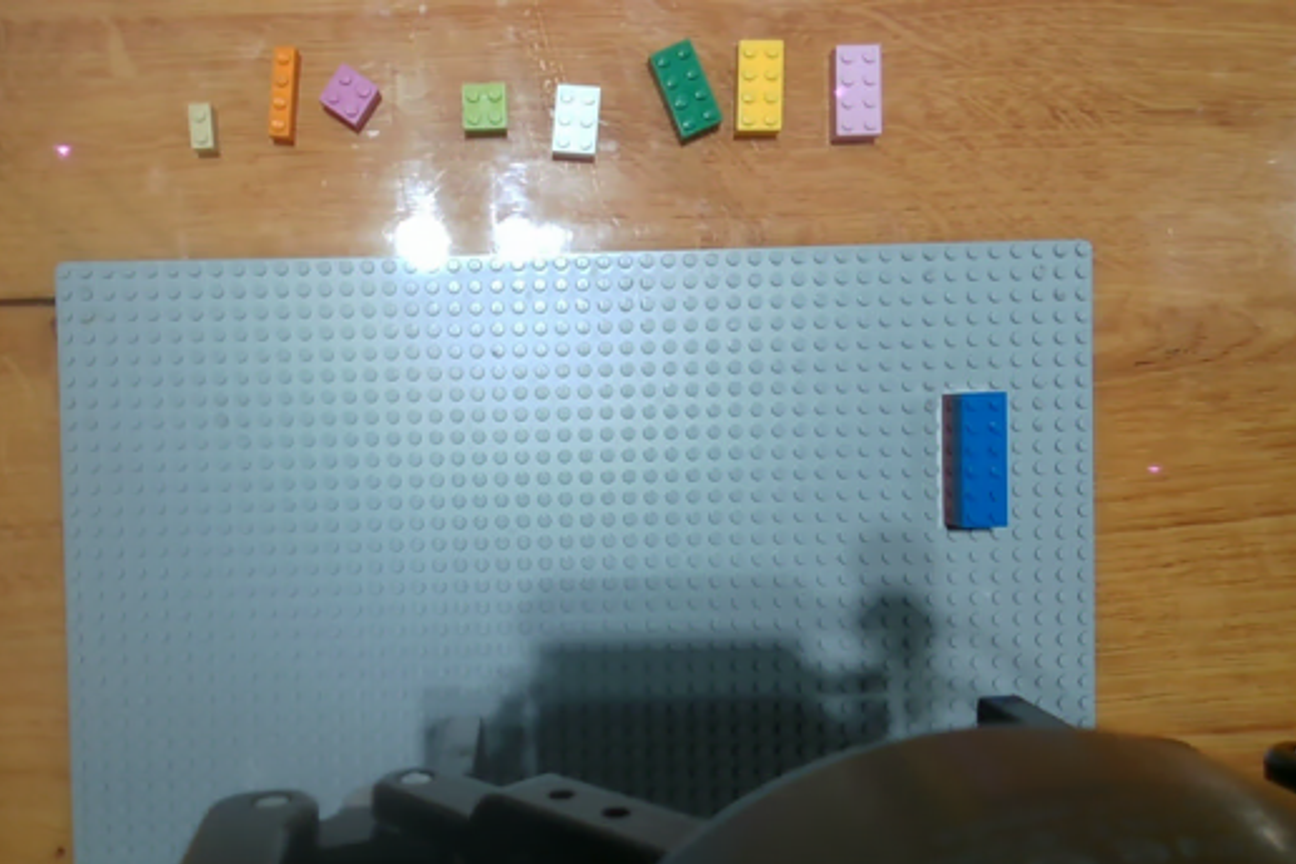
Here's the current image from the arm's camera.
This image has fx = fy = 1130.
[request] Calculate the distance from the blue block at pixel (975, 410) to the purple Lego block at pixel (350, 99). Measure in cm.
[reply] around 25.1 centimetres
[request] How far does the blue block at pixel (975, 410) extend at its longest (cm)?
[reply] around 4.8 centimetres
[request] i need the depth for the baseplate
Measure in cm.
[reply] around 42.4 centimetres
